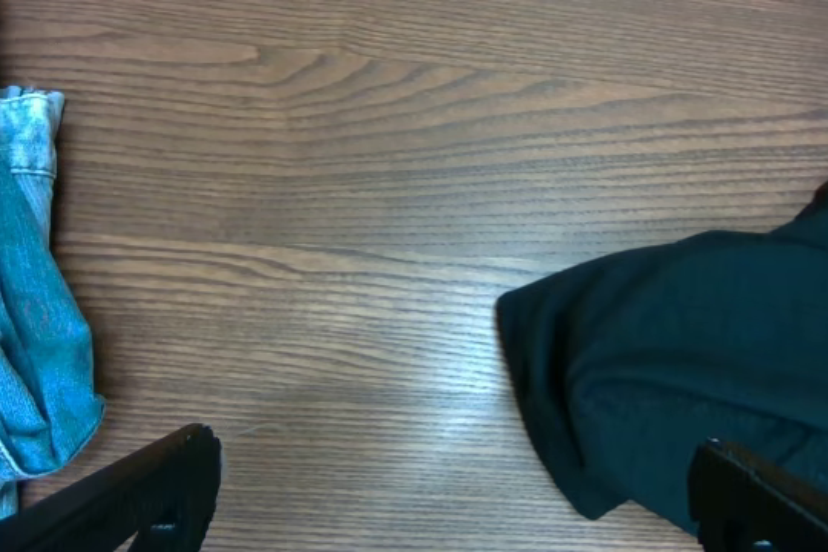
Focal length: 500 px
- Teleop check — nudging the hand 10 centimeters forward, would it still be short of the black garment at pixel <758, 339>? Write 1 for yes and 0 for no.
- 1
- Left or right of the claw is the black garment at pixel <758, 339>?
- Going by the photo, right.
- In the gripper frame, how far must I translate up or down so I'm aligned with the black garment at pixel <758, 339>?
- Go 7.3 centimeters down.
